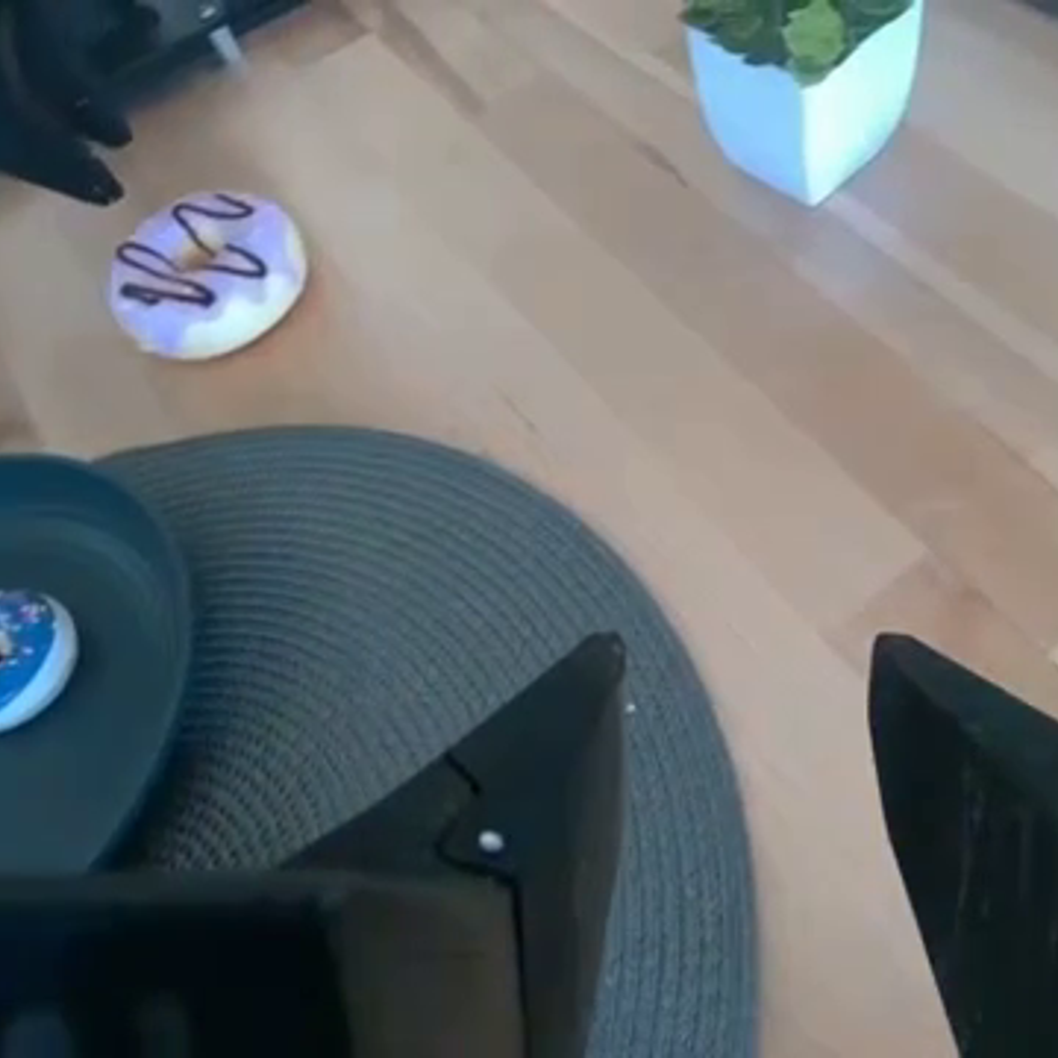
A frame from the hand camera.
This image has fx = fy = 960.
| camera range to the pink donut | 39.6 centimetres |
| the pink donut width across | 8.1 centimetres |
